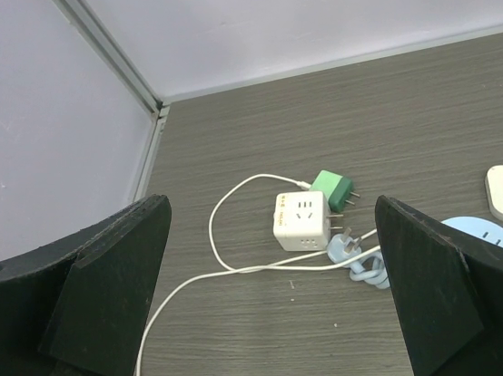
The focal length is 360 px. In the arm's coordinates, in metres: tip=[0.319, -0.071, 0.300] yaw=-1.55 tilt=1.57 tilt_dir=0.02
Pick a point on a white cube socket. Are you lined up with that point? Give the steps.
White cube socket: at (300, 220)
Going straight down, the gripper lands at: (351, 347)
Gap right in the picture: about -0.033 m
Gap up in the picture: about 0.120 m
Picture right, in the arm's axes = (cos(yaw), sin(yaw)) = (cos(-1.55), sin(-1.55)) = (0.021, -1.000)
Picture up, in the arm's axes = (-sin(yaw), cos(yaw)) = (1.000, 0.021)
Move = gap right * picture right + gap up * picture up = -0.033 * (0.021, -1.000) + 0.120 * (1.000, 0.021) = (0.119, 0.036) m
New position = tip + move = (0.319, -0.071) + (0.119, 0.036) = (0.438, -0.035) m
Distance to move = sqrt(0.119^2 + 0.036^2) = 0.124 m
Lined up (within 0.02 m)? 0.124 >= 0.02, so no
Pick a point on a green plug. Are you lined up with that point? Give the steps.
Green plug: at (332, 188)
Going straight down, the gripper lands at: (351, 347)
Gap right in the picture: about 0.004 m
Gap up in the picture: about 0.174 m
Picture right, in the arm's axes = (cos(yaw), sin(yaw)) = (cos(-1.55), sin(-1.55)) = (0.021, -1.000)
Picture up, in the arm's axes = (-sin(yaw), cos(yaw)) = (1.000, 0.021)
Move = gap right * picture right + gap up * picture up = 0.004 * (0.021, -1.000) + 0.174 * (1.000, 0.021) = (0.174, 0.000) m
New position = tip + move = (0.319, -0.071) + (0.174, 0.000) = (0.493, -0.071) m
Distance to move = sqrt(0.174^2 + 0.000^2) = 0.174 m
Lined up (within 0.02 m)? 0.174 >= 0.02, so no
